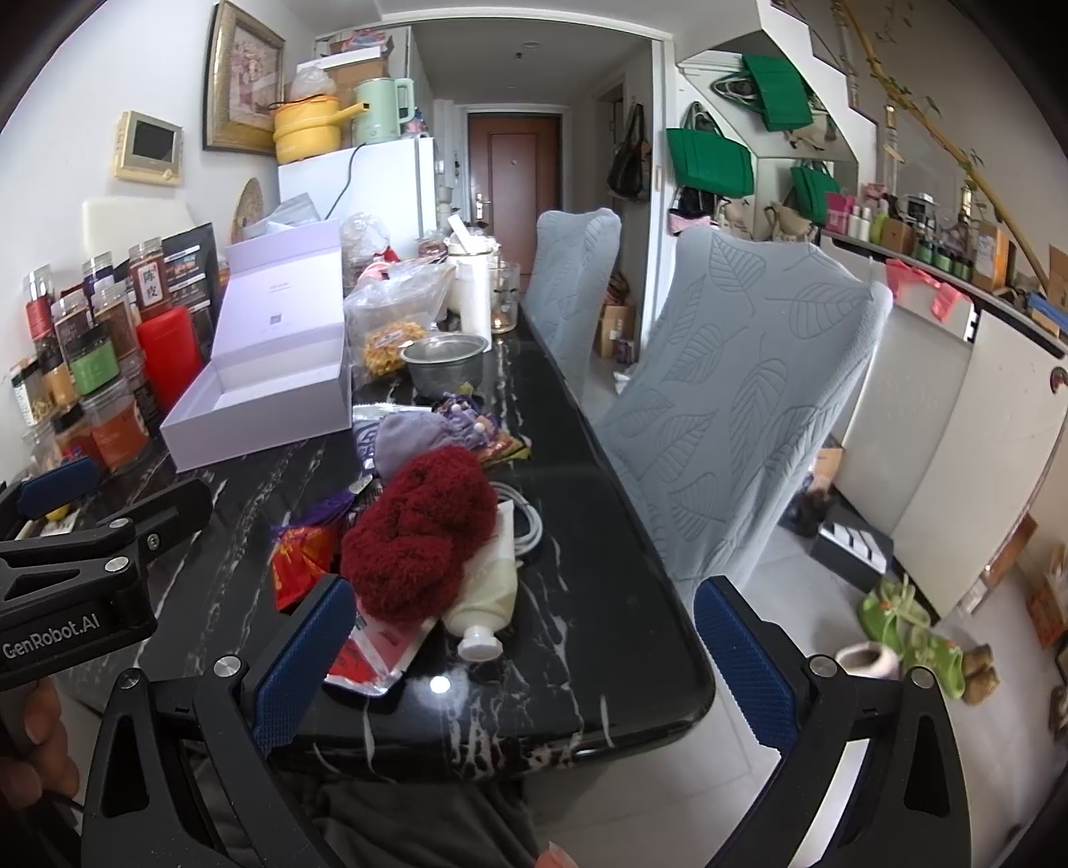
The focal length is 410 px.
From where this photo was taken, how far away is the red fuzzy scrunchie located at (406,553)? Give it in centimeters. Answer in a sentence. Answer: Looking through the camera, the red fuzzy scrunchie located at (406,553) is about 19.3 centimeters away.
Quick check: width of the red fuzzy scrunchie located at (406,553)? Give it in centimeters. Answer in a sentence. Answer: From the image, the width of the red fuzzy scrunchie located at (406,553) is estimated at 6.1 centimeters.
